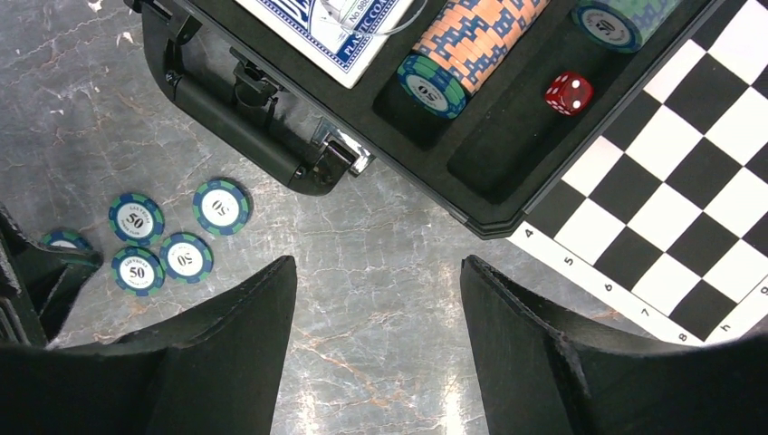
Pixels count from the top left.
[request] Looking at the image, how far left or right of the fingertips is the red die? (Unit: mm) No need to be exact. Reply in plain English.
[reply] Estimate: 103 mm right.
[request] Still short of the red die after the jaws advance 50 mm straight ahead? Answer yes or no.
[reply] yes
